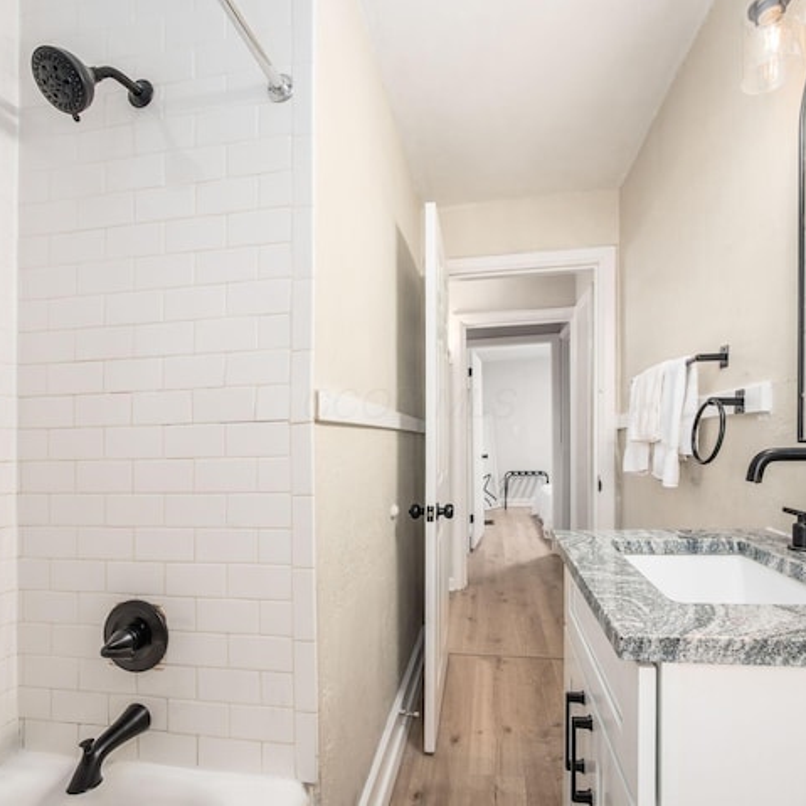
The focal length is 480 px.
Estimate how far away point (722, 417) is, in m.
1.251
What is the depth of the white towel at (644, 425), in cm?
166.5
